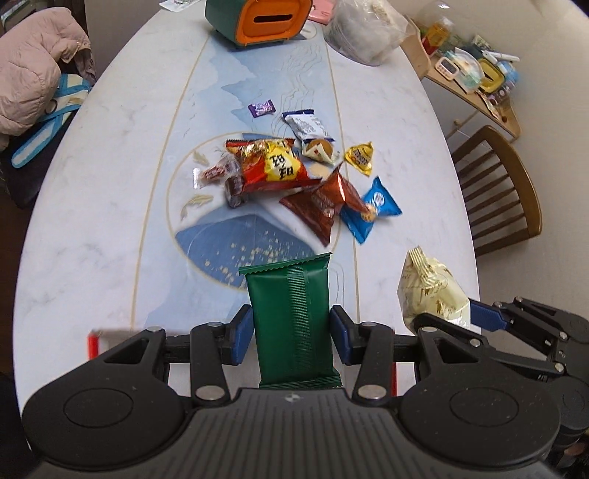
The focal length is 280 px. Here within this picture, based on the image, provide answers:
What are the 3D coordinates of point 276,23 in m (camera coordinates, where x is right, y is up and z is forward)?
(-0.032, 0.478, 0.451)

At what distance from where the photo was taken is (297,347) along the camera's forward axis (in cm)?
15.1

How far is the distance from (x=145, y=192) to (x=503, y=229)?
116.3cm

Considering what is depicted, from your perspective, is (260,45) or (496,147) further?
(496,147)

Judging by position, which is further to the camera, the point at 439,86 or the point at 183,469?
the point at 439,86

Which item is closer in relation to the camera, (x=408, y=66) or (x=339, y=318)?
(x=339, y=318)

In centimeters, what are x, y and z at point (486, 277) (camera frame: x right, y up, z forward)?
(86.3, -13.8, 99.5)

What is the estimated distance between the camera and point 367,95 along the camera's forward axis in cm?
54.7

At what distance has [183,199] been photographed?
34.4 cm

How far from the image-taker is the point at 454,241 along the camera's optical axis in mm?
480

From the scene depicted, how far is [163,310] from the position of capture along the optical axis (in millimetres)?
294

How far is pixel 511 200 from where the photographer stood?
80.6 cm

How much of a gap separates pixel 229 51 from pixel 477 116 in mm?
900

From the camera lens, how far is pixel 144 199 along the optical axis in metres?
0.33

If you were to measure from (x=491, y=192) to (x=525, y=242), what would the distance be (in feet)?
0.81

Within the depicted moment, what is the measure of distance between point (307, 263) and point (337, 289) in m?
0.23

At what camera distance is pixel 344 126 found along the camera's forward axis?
48.4cm

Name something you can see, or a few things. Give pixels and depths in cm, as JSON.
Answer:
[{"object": "red-edged box", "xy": [110, 334], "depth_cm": 18.2}, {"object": "table", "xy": [110, 191], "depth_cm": 31.3}]
